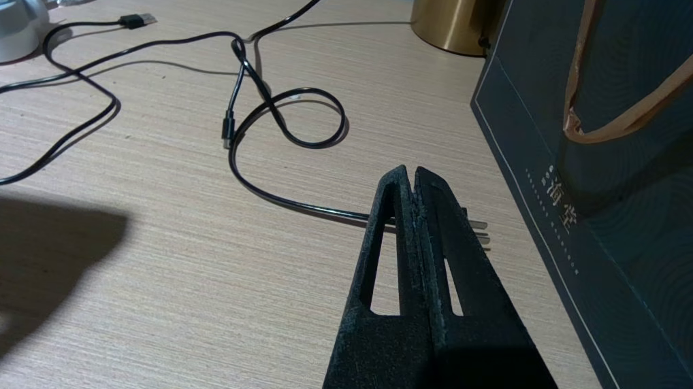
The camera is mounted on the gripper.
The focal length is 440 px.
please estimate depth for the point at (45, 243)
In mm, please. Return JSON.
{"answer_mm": 261}
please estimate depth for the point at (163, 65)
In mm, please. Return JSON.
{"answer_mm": 396}
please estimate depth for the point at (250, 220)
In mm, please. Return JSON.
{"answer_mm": 286}
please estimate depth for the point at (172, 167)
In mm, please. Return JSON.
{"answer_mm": 312}
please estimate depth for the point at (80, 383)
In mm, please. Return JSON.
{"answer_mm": 210}
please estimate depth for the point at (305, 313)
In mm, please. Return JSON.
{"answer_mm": 243}
